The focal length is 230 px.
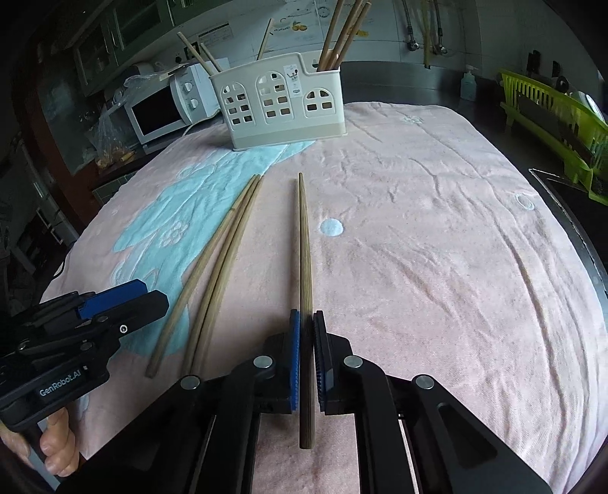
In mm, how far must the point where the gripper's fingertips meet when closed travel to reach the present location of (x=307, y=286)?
27

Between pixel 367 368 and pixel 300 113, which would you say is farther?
pixel 300 113

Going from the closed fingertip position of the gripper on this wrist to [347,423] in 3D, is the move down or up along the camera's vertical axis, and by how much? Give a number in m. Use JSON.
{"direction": "down", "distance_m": 0.047}

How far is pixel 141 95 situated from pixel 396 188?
1073mm

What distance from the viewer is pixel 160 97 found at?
2.097 feet

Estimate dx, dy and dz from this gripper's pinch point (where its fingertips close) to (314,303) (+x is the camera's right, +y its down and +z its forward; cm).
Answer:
(0.6, -0.8, 1.8)

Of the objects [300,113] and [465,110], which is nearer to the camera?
[300,113]

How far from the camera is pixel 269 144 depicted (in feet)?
1.110

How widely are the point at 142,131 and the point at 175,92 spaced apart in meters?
0.311

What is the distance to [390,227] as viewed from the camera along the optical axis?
7.00 inches

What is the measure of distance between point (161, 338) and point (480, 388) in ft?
0.701

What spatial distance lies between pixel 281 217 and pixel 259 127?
0.680 ft

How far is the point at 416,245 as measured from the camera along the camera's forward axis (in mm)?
161

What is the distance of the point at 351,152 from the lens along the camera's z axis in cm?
27.6

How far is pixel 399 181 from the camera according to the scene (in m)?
0.217

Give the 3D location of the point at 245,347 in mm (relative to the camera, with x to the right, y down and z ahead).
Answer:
(-36, 55, 135)

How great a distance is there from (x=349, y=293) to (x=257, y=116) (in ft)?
0.998

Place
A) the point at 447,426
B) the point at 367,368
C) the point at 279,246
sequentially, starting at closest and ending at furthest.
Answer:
the point at 447,426 → the point at 367,368 → the point at 279,246

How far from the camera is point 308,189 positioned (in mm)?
234

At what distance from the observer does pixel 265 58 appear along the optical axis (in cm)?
23.0

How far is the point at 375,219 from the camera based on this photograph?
18.7 cm

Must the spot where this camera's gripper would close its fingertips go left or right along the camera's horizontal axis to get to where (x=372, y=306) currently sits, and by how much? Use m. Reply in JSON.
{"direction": "right", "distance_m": 0.042}

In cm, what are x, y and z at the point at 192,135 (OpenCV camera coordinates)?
(-31.8, -35.3, 55.1)

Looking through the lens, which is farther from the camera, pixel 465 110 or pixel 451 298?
pixel 465 110

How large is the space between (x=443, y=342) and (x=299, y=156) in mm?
272

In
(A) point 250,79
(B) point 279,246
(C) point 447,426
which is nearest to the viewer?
(C) point 447,426

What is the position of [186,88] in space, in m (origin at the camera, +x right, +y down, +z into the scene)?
(-0.427, -0.623, 0.607)
